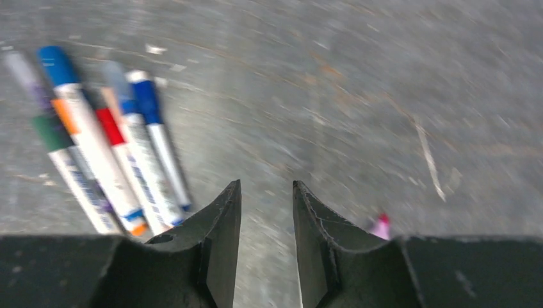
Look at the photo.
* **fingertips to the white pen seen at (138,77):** 13.6 centimeters
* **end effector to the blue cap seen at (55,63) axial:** 10.0 centimeters
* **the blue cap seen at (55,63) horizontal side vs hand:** left
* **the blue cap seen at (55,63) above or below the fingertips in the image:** above
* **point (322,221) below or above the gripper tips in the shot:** below
